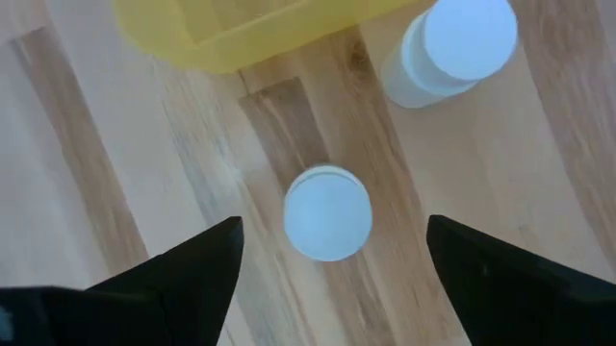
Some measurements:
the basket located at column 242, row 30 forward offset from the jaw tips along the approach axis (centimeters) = 4
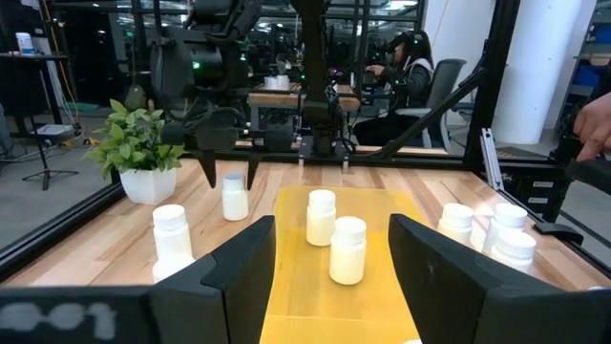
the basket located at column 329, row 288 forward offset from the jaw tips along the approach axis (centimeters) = 19
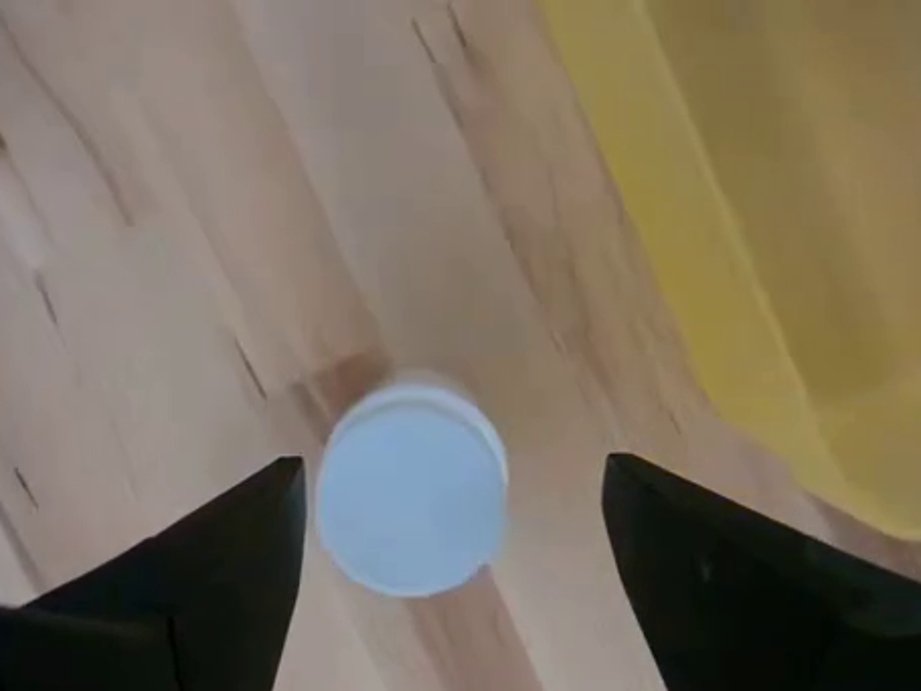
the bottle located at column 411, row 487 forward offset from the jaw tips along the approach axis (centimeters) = 1
